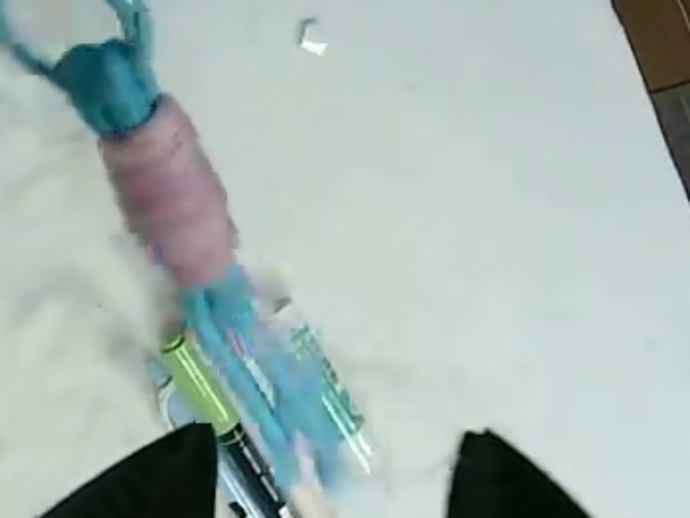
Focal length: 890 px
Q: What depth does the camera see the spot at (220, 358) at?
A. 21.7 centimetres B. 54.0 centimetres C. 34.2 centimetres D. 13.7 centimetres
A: C
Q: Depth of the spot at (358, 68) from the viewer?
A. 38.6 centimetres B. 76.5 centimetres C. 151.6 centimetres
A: A
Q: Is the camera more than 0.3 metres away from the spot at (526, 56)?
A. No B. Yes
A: B
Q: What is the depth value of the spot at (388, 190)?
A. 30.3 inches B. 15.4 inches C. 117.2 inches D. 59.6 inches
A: B
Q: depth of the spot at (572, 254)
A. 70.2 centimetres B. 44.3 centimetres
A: B
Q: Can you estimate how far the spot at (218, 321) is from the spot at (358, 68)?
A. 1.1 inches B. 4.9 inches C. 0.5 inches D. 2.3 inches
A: B
